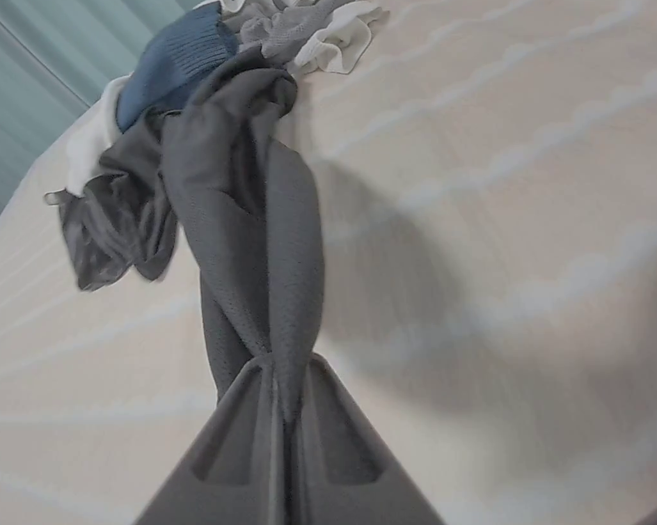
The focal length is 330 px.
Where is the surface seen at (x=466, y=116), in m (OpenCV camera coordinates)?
(0.094, -0.091, 0.199)

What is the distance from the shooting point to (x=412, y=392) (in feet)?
0.488

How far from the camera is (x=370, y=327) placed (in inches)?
6.75

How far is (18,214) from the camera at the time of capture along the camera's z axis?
31.51 inches

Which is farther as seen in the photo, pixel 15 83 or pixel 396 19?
pixel 15 83

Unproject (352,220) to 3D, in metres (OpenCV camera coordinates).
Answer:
(0.015, -0.026, 0.207)

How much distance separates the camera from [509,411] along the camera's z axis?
0.127 meters

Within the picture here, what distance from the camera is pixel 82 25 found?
1.031 m

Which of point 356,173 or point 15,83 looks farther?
point 15,83

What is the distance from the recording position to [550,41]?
188mm

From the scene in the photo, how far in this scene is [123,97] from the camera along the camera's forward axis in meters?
0.310

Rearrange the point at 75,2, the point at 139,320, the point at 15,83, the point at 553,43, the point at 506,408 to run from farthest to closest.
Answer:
1. the point at 15,83
2. the point at 75,2
3. the point at 139,320
4. the point at 553,43
5. the point at 506,408

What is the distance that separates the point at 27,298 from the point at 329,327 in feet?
1.786

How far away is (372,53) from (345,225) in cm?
19.1

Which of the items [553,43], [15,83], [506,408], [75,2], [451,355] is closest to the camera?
[506,408]

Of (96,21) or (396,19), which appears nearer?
(396,19)

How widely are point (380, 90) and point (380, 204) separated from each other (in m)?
0.114

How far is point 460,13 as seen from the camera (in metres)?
0.245

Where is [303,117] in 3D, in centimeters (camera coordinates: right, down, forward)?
(-2.1, -13.0, 28.1)

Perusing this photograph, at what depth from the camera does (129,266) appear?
30.6 centimetres

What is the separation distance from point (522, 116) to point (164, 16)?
1623 millimetres

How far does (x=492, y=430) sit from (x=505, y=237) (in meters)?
0.087

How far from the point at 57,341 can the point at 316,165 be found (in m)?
0.356
